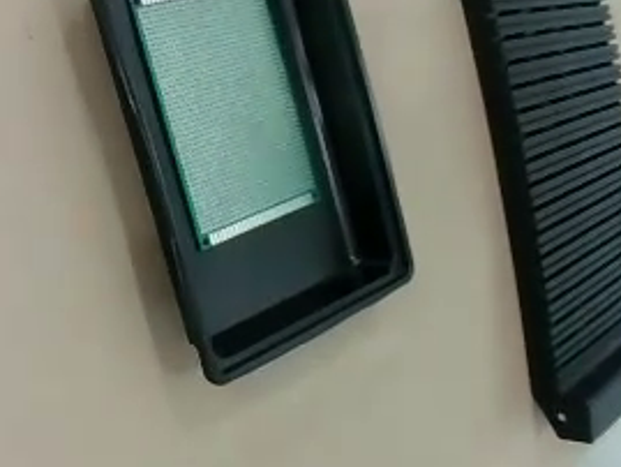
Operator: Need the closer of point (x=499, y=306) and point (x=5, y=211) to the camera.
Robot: point (x=5, y=211)
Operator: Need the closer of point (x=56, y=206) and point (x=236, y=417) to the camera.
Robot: point (x=56, y=206)
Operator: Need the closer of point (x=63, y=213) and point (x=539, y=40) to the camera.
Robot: point (x=63, y=213)
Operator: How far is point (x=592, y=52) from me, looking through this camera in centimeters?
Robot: 60.0 cm
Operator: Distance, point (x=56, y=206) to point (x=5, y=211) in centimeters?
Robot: 2.2 cm
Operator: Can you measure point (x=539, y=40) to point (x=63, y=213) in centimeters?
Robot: 35.9 cm
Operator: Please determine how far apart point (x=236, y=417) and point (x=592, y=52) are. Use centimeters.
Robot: 39.7 cm
